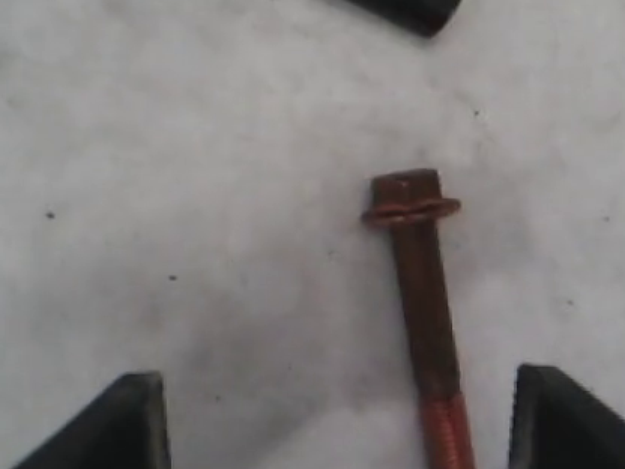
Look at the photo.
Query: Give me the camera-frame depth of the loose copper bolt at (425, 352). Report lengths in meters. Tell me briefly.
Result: Somewhere near 0.155 meters.
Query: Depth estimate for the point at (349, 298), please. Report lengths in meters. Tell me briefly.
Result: Its depth is about 0.156 meters.
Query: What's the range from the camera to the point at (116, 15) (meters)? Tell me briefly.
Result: I'd say 0.140 meters.
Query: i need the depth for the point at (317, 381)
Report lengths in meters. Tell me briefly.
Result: Close to 0.154 meters.
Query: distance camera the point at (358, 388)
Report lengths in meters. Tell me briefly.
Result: The camera is 0.157 meters from the point at (358, 388).
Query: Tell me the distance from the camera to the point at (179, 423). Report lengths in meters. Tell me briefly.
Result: That's 0.144 meters.
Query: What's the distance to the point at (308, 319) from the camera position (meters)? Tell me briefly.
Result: Roughly 0.153 meters.
